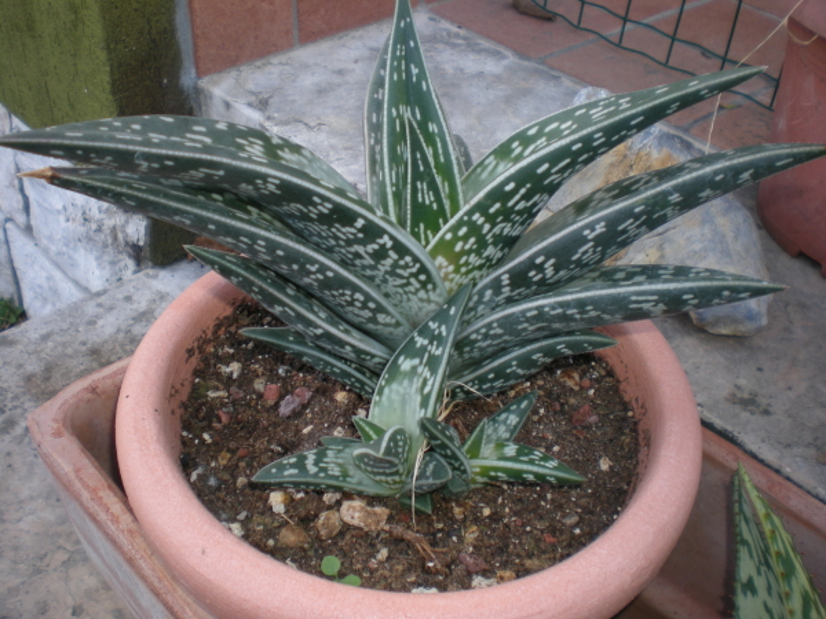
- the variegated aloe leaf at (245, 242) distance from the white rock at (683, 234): 380 mm
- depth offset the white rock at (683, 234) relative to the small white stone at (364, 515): 221 mm
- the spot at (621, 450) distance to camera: 499 mm
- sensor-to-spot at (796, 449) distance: 601 mm
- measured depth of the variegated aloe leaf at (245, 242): 386 mm
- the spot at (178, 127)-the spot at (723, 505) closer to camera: the spot at (178, 127)
